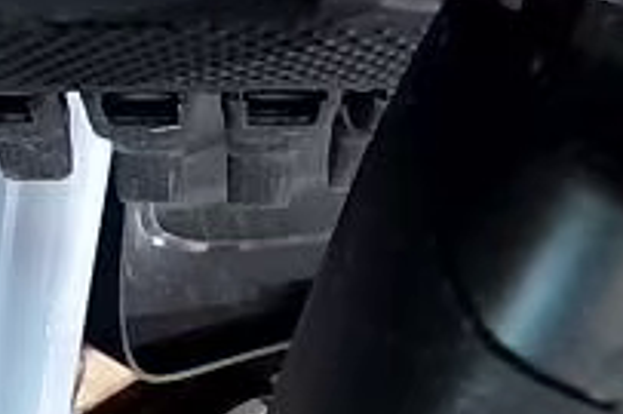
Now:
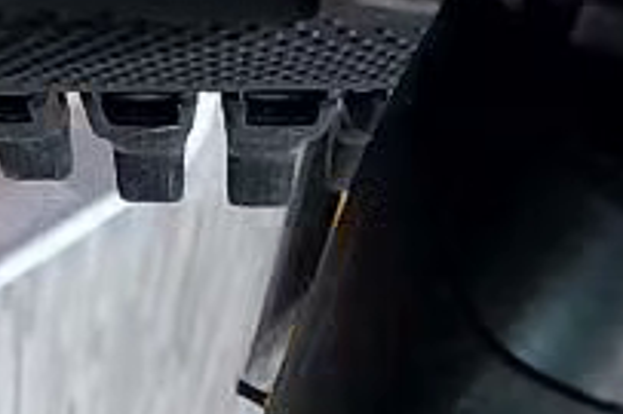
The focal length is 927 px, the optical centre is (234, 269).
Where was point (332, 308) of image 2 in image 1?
on the gripper
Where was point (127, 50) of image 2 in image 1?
on the gripper
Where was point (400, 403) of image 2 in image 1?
on the gripper
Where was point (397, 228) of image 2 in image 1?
on the gripper
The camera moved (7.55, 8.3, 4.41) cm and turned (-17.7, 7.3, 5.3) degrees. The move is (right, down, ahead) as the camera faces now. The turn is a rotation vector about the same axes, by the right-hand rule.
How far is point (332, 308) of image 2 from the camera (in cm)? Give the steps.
Match in image 1: it moves with the camera, so can't triangulate
Depth by eye ≈ 6.8 cm
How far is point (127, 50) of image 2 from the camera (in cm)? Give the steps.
Match in image 1: it moves with the camera, so can't triangulate
Depth by eye ≈ 9.4 cm
